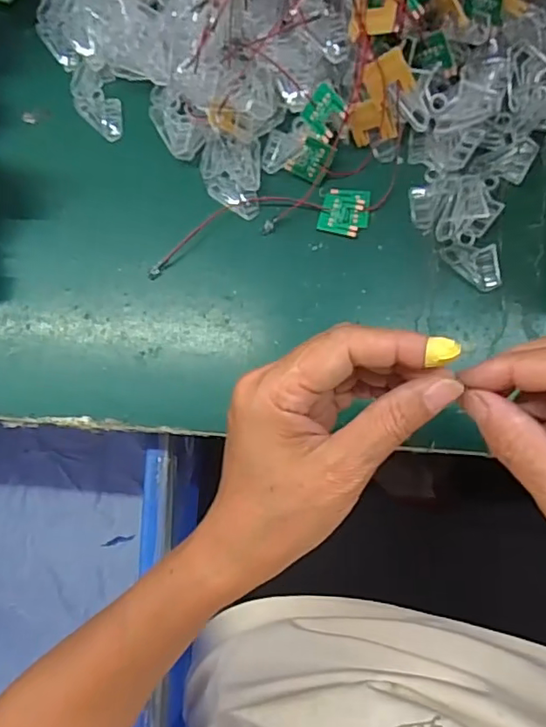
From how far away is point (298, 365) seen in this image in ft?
0.736

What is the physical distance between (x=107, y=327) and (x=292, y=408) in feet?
0.649

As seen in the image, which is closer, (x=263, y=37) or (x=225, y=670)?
(x=263, y=37)

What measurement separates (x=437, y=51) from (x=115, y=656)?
0.368m

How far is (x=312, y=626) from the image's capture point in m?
0.418

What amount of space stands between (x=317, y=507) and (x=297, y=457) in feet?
0.070

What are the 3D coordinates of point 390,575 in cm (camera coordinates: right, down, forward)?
(12.0, 21.9, 57.5)

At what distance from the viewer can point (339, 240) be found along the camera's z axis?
0.366 meters

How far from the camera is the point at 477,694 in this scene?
343 mm

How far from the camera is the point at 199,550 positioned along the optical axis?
0.789ft

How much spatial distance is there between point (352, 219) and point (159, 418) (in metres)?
0.179

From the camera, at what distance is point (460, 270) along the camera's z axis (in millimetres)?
355

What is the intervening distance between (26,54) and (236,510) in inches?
14.47

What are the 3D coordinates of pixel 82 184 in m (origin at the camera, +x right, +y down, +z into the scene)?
(-0.133, -0.124, 0.393)

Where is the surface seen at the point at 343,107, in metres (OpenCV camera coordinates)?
(0.042, -0.155, 0.349)

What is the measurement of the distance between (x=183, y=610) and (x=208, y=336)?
0.179 m

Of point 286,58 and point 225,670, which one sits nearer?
point 286,58

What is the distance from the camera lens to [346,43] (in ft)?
1.153

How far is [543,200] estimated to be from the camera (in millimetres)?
355

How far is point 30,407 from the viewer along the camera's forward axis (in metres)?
0.376
